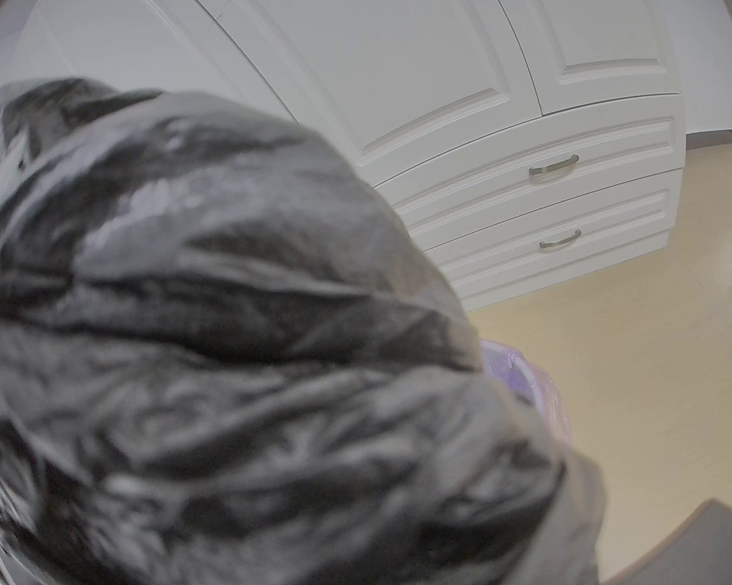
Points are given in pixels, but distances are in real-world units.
> Tell me the distance between the spot at pixel (311, 124) and the spot at pixel (514, 355).
50.4 centimetres
> Can you measure the spot at pixel (450, 231) to the spot at pixel (392, 190)?
15.5 centimetres
> What's farther from the viewpoint: the spot at pixel (450, 231) or the spot at pixel (514, 355)?
the spot at pixel (450, 231)
> Judging by depth only, is the spot at pixel (543, 243) nearer to the viewer than the spot at pixel (549, 156)?
no
